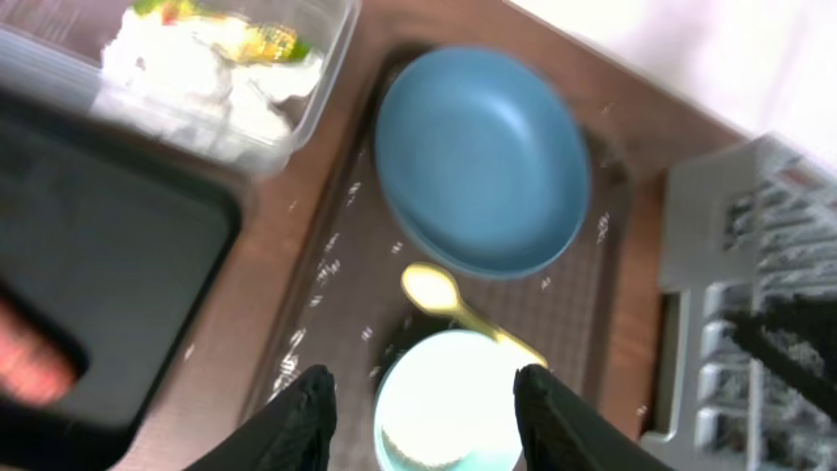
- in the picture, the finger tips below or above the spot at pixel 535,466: above
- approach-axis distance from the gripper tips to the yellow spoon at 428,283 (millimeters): 234
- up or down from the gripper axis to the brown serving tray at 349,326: down
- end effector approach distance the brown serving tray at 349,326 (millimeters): 197
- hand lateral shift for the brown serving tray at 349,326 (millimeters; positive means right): -56
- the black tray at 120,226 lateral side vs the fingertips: left
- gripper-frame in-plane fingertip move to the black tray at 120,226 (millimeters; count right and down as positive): [-205, 49]
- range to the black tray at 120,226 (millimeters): 288
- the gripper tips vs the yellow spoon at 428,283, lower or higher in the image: lower
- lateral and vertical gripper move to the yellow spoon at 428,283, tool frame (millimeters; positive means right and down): [6, 121]
